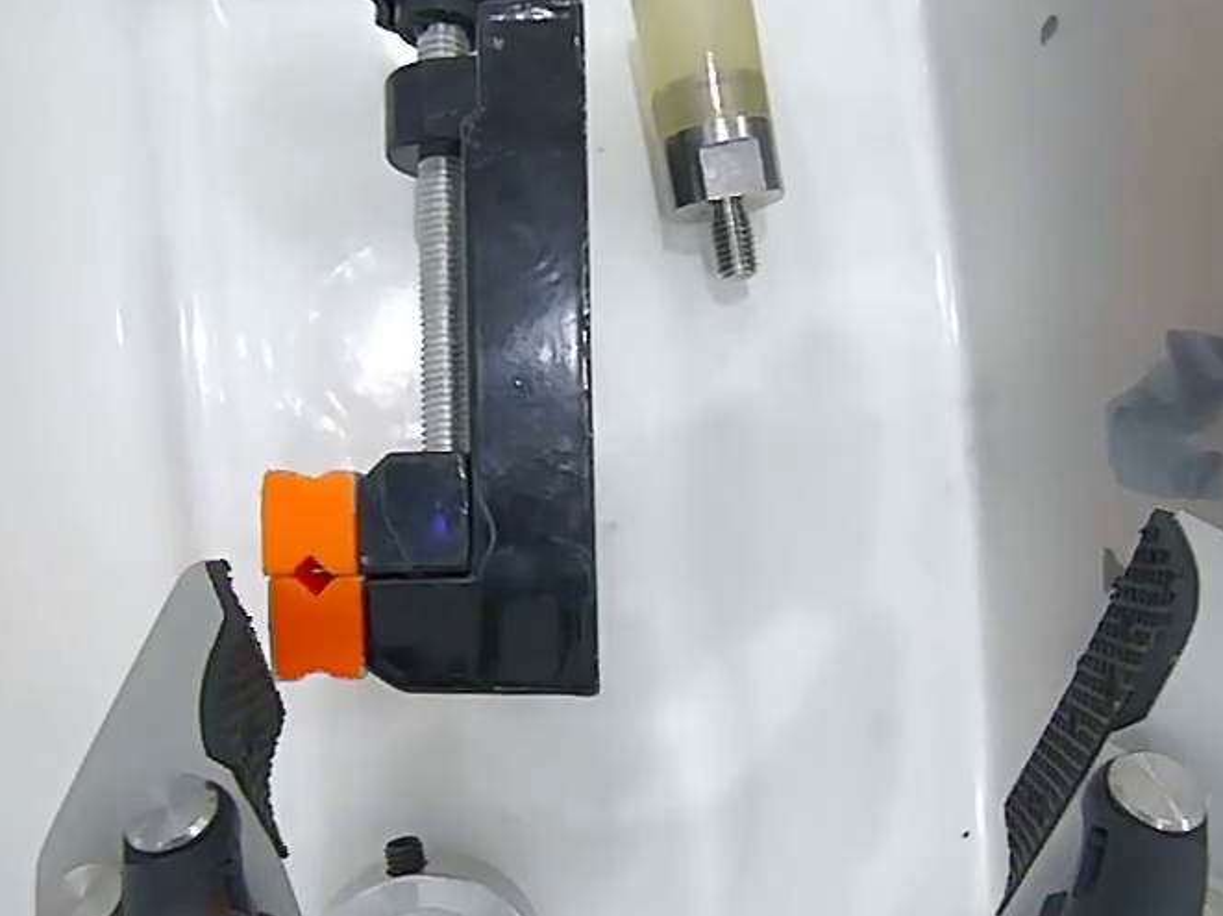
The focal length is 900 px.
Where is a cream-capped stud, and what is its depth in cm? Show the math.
Pixel: (707, 93)
Opposite edges: (645, 131), (769, 110)
Size in the image = √((769 - 645)² + (131 - 110)²) = 126 px
Physical size ≈ 2.7 cm
Depth = focal length · physical size / size in the image = 900 · 2.7 / 126 = 19.3 cm
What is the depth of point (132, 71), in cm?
18.0
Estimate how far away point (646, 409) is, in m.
0.20
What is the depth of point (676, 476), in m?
0.20
